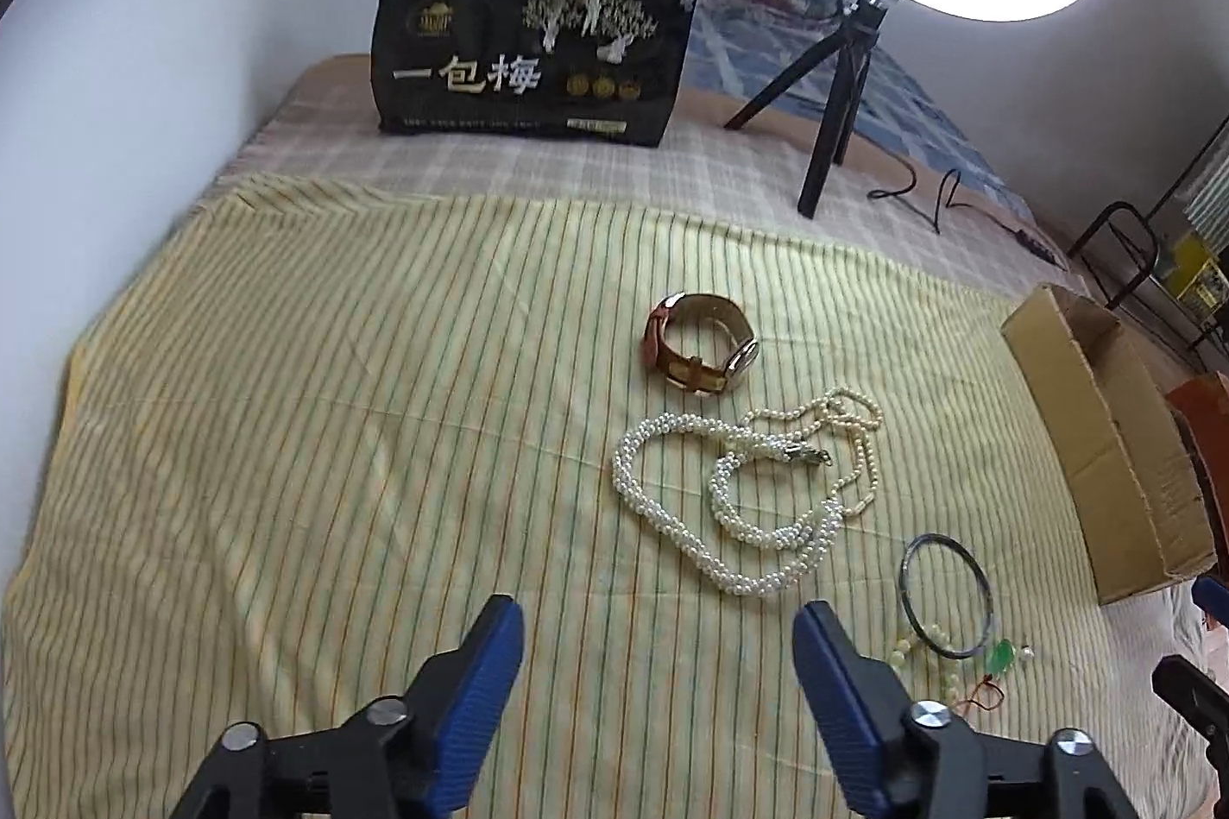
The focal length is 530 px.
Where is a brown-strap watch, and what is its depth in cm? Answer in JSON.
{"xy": [696, 377], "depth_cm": 25.0}
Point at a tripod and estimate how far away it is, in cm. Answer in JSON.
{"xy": [855, 38], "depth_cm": 28.9}
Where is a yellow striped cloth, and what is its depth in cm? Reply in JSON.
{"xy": [351, 412], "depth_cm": 20.9}
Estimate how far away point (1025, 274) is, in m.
0.46
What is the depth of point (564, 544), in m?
0.21
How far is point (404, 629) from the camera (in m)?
0.18
